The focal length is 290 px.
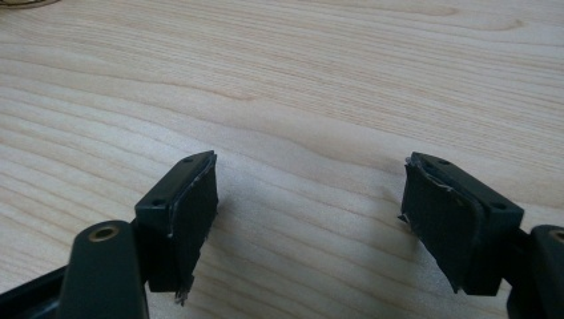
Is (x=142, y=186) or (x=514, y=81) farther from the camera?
(x=514, y=81)

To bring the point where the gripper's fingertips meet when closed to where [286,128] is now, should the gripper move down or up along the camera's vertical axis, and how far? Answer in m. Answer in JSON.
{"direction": "up", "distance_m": 0.020}

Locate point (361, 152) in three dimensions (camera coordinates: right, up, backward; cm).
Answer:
(3.3, 0.3, -11.8)

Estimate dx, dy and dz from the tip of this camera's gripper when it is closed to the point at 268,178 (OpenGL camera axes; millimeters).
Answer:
(-14, -1, -1)

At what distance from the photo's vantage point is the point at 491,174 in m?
0.114

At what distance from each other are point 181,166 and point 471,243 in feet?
0.237

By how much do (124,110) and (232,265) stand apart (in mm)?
85

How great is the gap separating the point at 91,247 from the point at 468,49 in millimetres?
177

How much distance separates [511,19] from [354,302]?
0.174 m

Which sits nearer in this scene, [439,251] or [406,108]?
[439,251]

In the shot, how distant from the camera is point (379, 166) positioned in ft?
0.379

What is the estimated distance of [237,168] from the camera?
0.379 feet

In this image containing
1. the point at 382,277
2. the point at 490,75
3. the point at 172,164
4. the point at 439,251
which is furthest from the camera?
the point at 490,75

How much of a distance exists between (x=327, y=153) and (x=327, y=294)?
5.3 cm

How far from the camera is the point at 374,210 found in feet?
0.351

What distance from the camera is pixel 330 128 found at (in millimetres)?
124

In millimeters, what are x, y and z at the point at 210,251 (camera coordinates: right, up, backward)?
(-25, -32, -100)

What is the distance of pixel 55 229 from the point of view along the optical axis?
104 mm

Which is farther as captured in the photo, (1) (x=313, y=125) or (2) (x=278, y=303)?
(1) (x=313, y=125)

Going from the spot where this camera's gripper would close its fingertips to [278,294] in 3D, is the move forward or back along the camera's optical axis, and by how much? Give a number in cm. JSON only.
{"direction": "back", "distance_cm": 1.8}

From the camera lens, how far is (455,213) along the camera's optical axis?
2.65 inches

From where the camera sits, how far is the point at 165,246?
0.202ft

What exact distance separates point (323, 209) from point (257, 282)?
3.5cm

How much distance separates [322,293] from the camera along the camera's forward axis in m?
0.094

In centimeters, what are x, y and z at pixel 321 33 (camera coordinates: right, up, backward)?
(2.1, 6.7, -15.3)

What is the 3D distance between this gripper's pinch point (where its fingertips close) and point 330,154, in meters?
0.015

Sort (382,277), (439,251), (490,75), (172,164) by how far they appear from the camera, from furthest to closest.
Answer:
(490,75) > (172,164) > (382,277) > (439,251)
